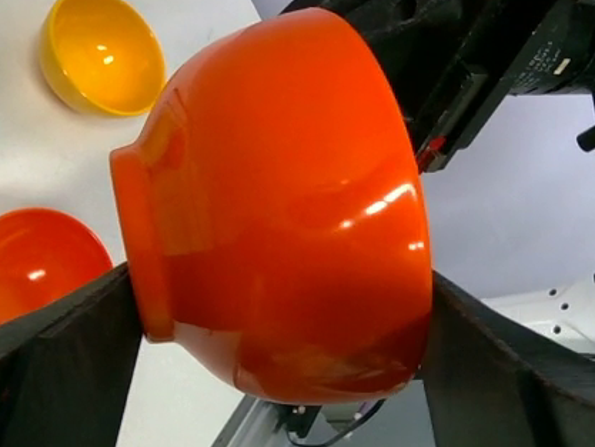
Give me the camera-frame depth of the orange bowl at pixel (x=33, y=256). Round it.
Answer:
40 cm
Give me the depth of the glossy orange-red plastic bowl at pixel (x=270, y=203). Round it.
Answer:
11 cm
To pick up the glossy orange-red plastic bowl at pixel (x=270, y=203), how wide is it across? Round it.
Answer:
7 cm
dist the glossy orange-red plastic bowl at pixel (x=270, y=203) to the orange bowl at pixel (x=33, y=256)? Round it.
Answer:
35 cm
